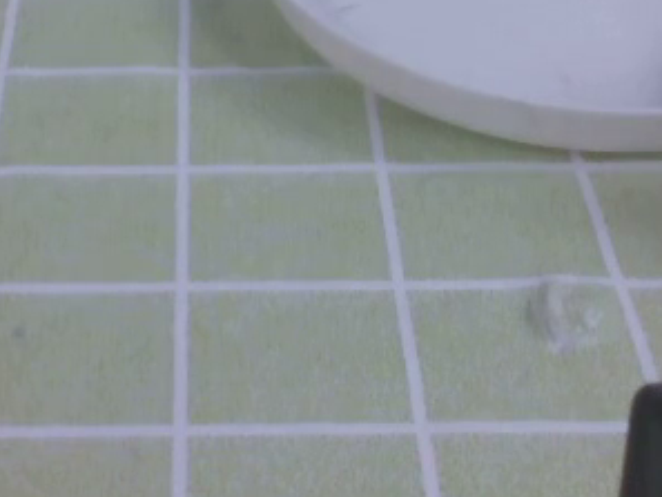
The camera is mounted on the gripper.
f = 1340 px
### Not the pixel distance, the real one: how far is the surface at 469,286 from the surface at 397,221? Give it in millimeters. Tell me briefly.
Somewhere around 25 millimetres.

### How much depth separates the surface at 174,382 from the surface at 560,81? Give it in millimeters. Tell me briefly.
77 millimetres.

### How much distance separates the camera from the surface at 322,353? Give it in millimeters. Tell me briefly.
Its depth is about 283 millimetres.

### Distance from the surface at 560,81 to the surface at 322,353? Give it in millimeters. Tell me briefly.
Close to 113 millimetres.

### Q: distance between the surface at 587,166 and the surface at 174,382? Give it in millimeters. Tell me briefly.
About 119 millimetres, straight-line.

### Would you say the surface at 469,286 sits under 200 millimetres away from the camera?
No.

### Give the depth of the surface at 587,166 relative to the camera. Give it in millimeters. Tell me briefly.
331 millimetres or so.

